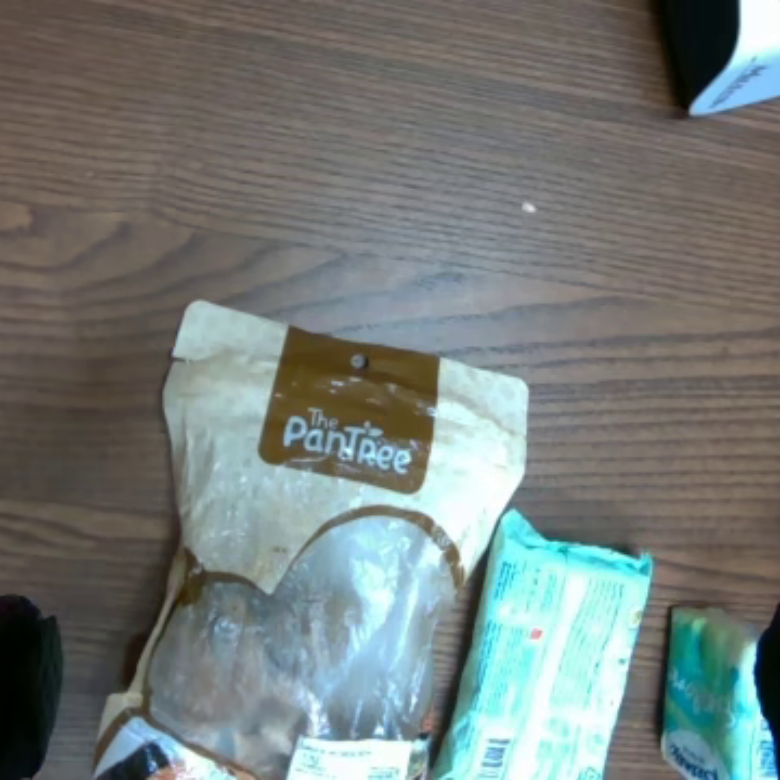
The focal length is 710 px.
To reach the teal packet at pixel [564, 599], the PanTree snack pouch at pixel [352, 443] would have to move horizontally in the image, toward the right.
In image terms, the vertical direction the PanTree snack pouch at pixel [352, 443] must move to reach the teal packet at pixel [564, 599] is down.
